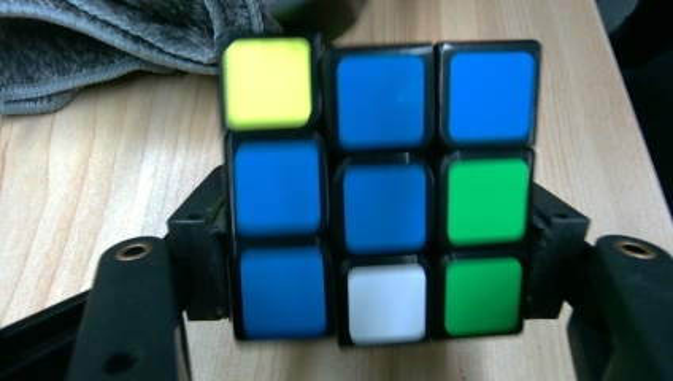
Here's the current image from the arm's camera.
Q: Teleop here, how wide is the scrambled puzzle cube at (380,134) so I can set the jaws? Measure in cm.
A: 4.9cm.
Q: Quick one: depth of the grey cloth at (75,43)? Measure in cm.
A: 13.2cm.
